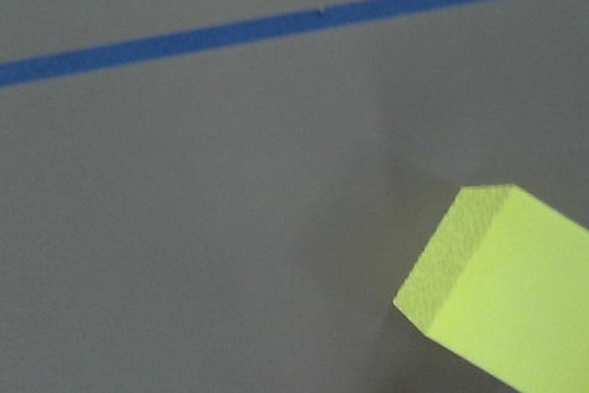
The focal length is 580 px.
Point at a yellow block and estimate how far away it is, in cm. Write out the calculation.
Position in the image: (512, 286)
Edges: (481, 368), (569, 221)
Size in the image = √((569 - 481)² + (368 - 221)²) = 171 px
True size ≈ 6.1 cm
Distance from the camera = focal length · true size / size in the image = 580 · 6.1 / 171 = 20.7 cm
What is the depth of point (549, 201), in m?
0.282
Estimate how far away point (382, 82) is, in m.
0.273
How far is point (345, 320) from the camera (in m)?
0.265
